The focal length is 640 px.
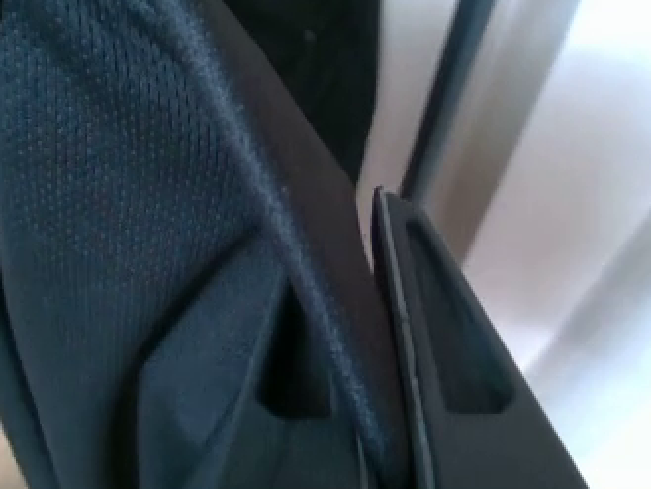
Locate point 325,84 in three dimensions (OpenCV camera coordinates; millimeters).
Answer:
(0, -155, 615)

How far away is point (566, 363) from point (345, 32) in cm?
45.5

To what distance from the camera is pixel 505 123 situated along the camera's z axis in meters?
0.583

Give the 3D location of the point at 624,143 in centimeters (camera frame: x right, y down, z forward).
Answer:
(25.7, -8.7, 54.9)

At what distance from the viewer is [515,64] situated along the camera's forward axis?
0.549 m

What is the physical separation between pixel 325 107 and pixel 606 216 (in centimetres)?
29.3

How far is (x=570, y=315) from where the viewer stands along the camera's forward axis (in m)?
0.725

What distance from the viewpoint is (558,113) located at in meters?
0.534

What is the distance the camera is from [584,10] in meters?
0.464

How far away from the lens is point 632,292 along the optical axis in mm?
629

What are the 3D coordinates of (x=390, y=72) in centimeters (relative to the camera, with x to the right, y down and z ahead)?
(6.6, -17.4, 64.2)

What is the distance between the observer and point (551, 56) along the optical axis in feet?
1.646

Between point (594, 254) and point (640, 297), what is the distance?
61mm

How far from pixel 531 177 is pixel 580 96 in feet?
0.312

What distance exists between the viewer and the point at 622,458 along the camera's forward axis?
72.2 centimetres

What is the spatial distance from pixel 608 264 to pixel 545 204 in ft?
0.342

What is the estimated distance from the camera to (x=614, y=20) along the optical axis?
1.527 feet
